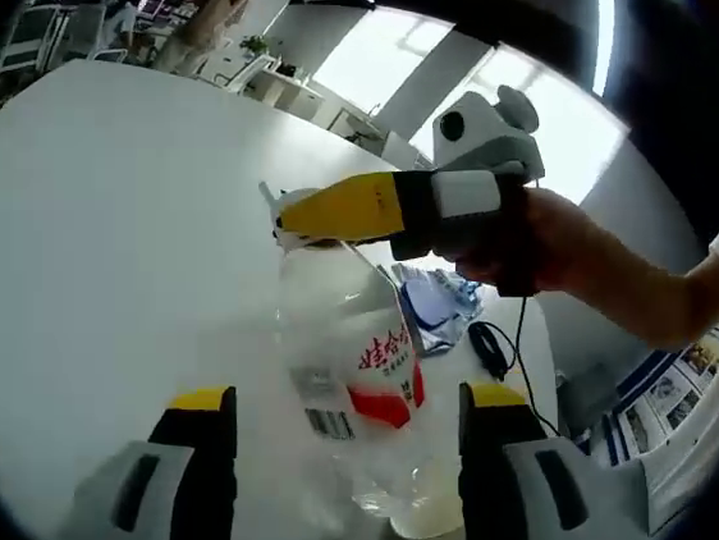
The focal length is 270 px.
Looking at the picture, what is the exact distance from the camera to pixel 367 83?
299.0cm

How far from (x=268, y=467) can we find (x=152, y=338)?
9.3 centimetres

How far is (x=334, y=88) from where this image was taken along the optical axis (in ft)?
10.80

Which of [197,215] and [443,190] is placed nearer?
[443,190]

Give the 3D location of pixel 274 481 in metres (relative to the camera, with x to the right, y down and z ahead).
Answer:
(-0.042, 0.109, 0.101)

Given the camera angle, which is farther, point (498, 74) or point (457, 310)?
point (498, 74)

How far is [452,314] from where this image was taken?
37.4 cm

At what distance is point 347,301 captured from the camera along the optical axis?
0.11 m

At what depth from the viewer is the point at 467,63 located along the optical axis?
2.19 meters

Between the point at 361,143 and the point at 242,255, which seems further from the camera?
the point at 361,143

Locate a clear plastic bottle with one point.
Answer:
(353,387)

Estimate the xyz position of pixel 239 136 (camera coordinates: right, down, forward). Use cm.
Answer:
(-20.0, -22.7, 38.4)

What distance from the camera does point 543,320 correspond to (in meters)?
1.21

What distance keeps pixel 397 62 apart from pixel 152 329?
3837 mm

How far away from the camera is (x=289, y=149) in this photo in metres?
0.48

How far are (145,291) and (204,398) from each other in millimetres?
91

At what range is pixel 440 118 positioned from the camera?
6.80 inches

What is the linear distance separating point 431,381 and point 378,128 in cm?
316.1
